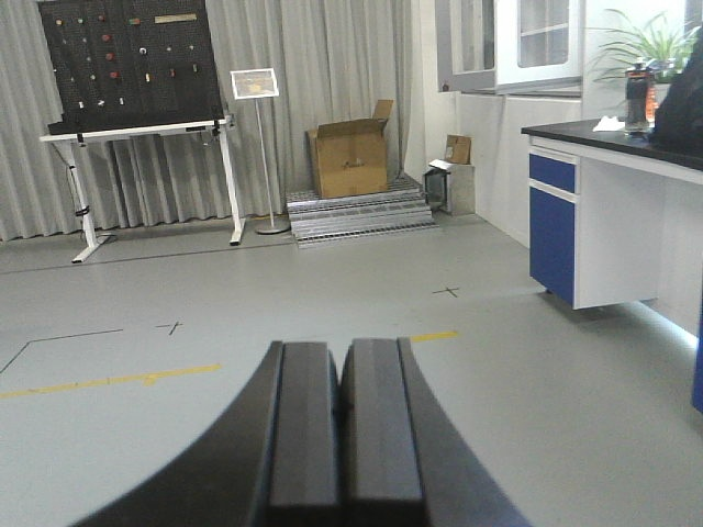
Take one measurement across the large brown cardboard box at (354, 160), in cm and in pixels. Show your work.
Physical size: about 52.0 cm
Opposite edges: (350, 121), (359, 193)
Apparent size = sqrt((359 - 350)^2 + (193 - 121)^2) = 73 px
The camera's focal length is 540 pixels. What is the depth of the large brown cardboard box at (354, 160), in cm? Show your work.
Depth = focal length * physical size / apparent size = 540 * 52.0 / 73 = 384.7 cm
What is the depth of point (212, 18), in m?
3.963
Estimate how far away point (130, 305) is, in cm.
279.1
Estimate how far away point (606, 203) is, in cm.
200.0
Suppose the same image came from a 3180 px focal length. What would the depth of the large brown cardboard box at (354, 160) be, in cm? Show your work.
Depth = focal length * physical size / apparent size = 3180 * 52.0 / 73 = 2265.2 cm
